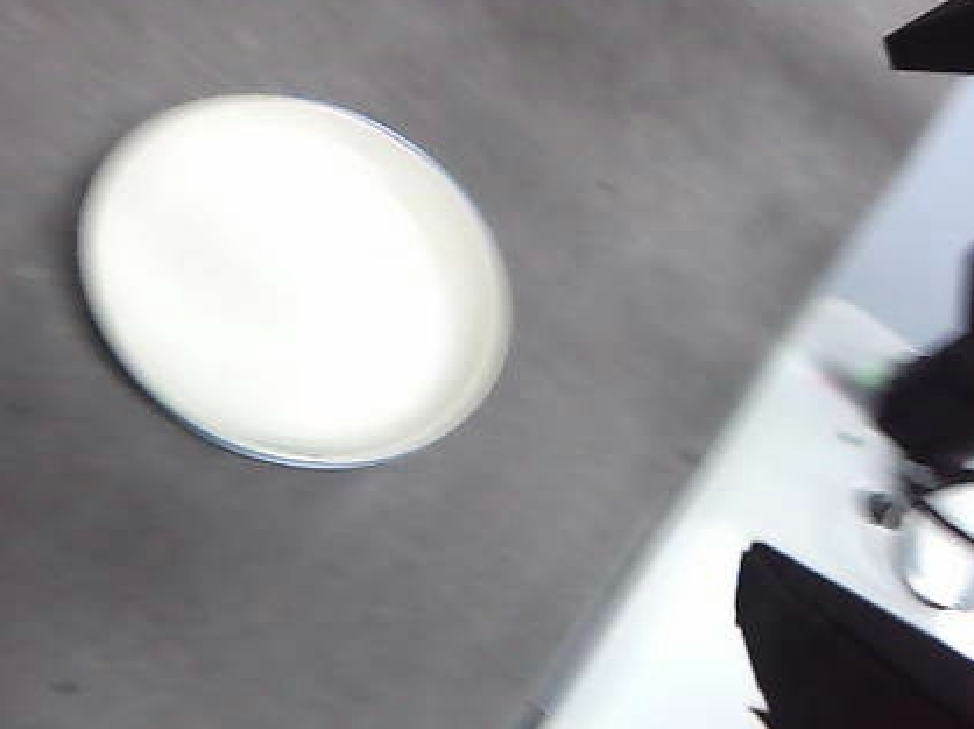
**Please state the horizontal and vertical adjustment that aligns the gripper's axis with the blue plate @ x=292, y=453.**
left: 0.028 m, then down: 0.152 m

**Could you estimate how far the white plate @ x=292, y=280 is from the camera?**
0.523 m

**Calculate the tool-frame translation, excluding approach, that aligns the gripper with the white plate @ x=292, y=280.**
left: 0.030 m, then down: 0.091 m

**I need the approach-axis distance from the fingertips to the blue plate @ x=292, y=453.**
0.324 m

